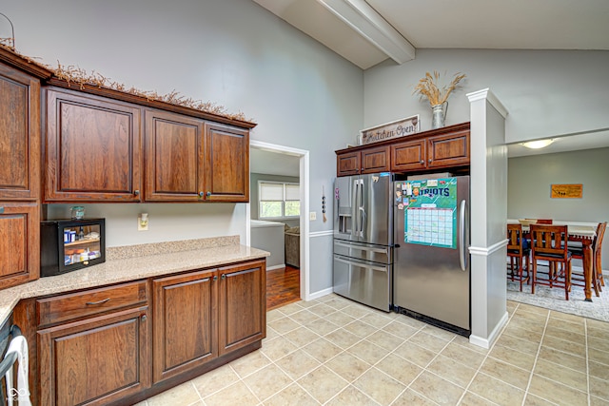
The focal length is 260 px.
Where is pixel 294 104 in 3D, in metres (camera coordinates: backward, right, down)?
(-3.39, -0.13, -1.29)

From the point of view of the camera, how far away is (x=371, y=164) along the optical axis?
137 inches

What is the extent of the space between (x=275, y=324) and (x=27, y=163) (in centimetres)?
246

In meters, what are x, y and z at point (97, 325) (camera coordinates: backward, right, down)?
(-1.58, -1.26, 0.75)

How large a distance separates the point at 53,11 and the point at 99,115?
0.90m

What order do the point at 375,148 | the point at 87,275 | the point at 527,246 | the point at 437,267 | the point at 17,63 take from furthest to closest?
the point at 527,246 → the point at 375,148 → the point at 437,267 → the point at 87,275 → the point at 17,63

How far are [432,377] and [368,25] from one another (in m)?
3.51

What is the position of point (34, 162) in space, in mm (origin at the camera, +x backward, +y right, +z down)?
(-1541, -1602, -243)

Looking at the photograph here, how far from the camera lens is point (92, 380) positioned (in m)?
1.56

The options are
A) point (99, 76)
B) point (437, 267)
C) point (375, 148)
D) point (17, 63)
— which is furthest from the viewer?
point (375, 148)

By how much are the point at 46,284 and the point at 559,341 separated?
420 centimetres

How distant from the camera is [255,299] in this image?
7.55ft

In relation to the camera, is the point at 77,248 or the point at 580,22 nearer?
the point at 77,248

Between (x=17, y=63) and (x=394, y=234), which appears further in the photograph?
(x=394, y=234)

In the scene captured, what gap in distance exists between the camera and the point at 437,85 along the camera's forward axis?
3.40 meters

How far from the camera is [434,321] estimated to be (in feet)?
9.34

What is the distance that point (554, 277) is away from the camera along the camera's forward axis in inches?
171

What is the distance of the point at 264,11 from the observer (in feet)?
10.2

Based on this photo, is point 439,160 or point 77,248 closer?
point 77,248

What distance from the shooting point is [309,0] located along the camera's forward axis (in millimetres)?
2930

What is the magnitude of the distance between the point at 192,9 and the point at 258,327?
3.09 meters

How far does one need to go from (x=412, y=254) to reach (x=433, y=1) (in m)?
2.58

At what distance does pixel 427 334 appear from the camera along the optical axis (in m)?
2.69
